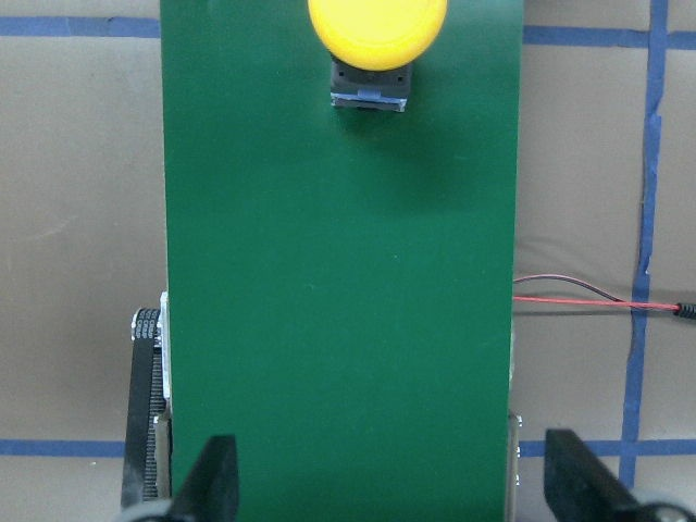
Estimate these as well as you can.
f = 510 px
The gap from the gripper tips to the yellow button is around 124 mm.
